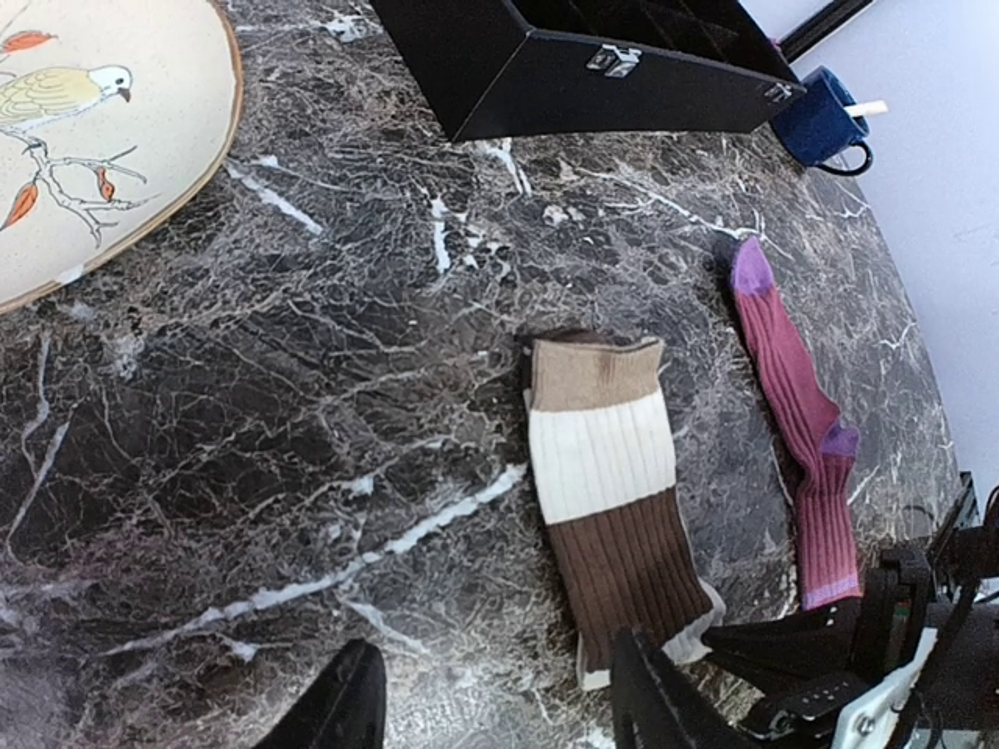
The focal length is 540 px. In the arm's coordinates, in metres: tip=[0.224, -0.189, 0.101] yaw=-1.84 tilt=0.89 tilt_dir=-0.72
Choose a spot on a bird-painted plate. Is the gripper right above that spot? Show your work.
Bird-painted plate: at (122, 89)
Going straight down, the gripper lands at: (365, 615)
Offset right in the image ≈ -0.130 m
Offset up in the image ≈ 0.190 m
Image right, in the arm's axes = (cos(yaw), sin(yaw)) = (cos(-1.84), sin(-1.84)) = (-0.266, -0.964)
Image up, in the arm's axes = (-sin(yaw), cos(yaw)) = (0.964, -0.266)
Move = offset right × image right + offset up × image up = -0.130 × (-0.266, -0.964) + 0.190 × (0.964, -0.266) = (0.218, 0.075) m
New position = tip + move = (0.224, -0.189) + (0.218, 0.075) = (0.442, -0.114) m
Length of the move = √(0.218² + 0.075²) = 0.231 m
Lined up (within 0.02 m)? 0.231 ≥ 0.02, so no
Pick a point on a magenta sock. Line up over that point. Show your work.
Magenta sock: at (823, 445)
Going straight down, the gripper lands at: (365, 615)
Offset right in the image ≈ 0.306 m
Offset up in the image ≈ 0.082 m
Image right, in the arm's axes = (cos(yaw), sin(yaw)) = (cos(-1.84), sin(-1.84)) = (-0.266, -0.964)
Image up, in the arm's axes = (-sin(yaw), cos(yaw)) = (0.964, -0.266)
Move = offset right × image right + offset up × image up = 0.306 × (-0.266, -0.964) + 0.082 × (0.964, -0.266) = (-0.002, -0.317) m
New position = tip + move = (0.224, -0.189) + (-0.002, -0.317) = (0.222, -0.506) m
Length of the move = √((-0.002)² + (-0.317)²) = 0.317 m
Lined up already (within 0.02 m)? 0.317 ≥ 0.02, so no
